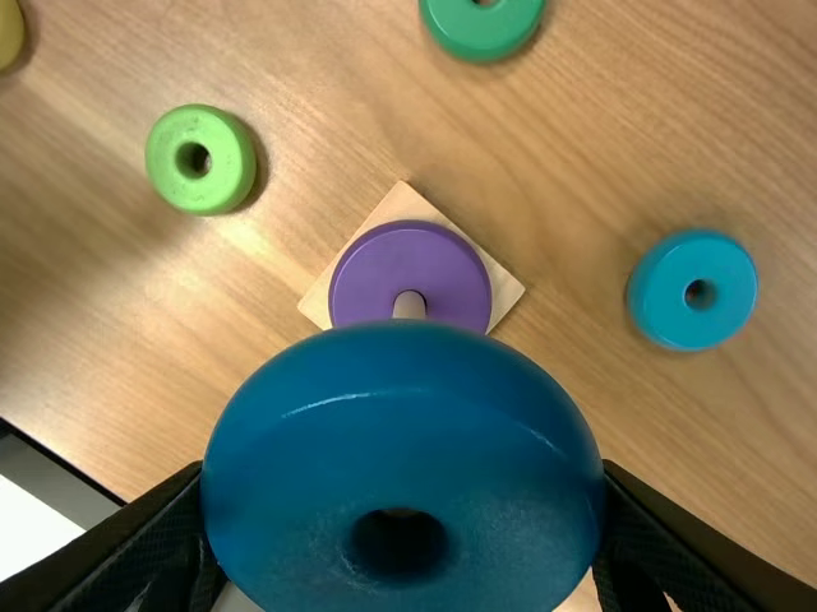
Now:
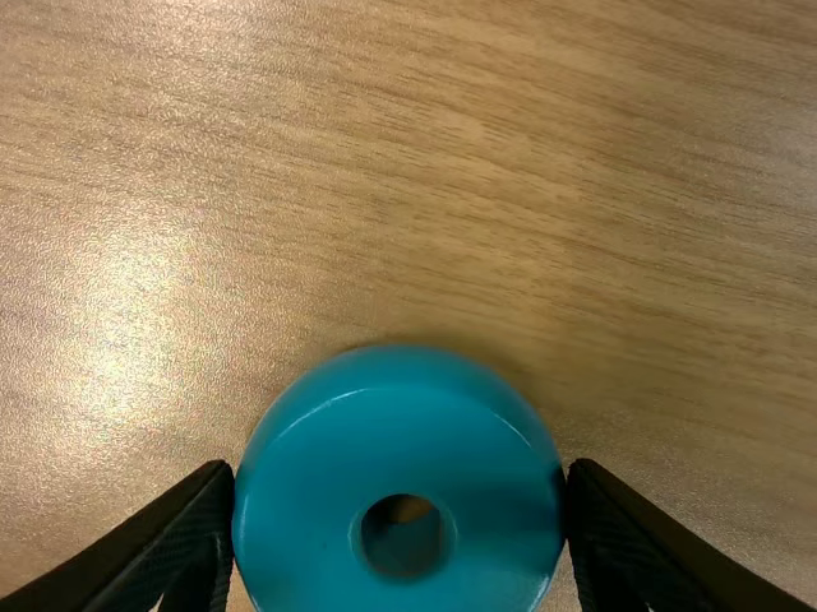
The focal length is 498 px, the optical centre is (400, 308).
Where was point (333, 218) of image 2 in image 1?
[716, 181]
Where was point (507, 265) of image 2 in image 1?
[763, 223]
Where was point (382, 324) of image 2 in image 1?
[711, 225]
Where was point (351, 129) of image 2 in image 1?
[740, 153]
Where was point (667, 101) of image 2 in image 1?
out of view
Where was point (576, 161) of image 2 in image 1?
[807, 197]
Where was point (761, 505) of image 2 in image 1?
[801, 353]
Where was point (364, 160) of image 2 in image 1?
[738, 165]
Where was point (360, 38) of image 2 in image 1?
[761, 124]
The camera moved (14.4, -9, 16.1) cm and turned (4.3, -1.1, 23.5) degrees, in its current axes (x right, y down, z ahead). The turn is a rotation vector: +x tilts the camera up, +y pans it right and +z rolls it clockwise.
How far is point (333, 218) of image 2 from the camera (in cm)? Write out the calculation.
Same point in image 1: (716, 181)
Lens distortion: small
Without the rotation = (716, 181) rotated by (-4.3, 1.1, -23.5) degrees = (652, 103)
Parallax in x = 652 - 333 = 319 px
Pixels from centre = 652 - 400 = 252 px
Depth = (focal length · move right - pixels from centre · move ahead) / parallax = (498 · 14.4 - 252 · 16.1) / 319 = (7171.2 - 4057.2) / 319 = 3114 / 319 = 9.8 cm
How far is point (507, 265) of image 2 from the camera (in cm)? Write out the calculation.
Same point in image 1: (763, 223)
Lens distortion: small
Without the rotation = (763, 223) rotated by (-4.3, 1.1, -23.5) degrees = (713, 121)
Parallax in x = 713 - 507 = 206 px
Pixels from centre = 713 - 400 = 313 px
Depth = (focal length · move right - pixels from centre · move ahead) / parallax = (498 · 14.4 - 313 · 16.1) / 206 = (7171.2 - 5039.3) / 206 = 2131.9 / 206 = 10.3 cm
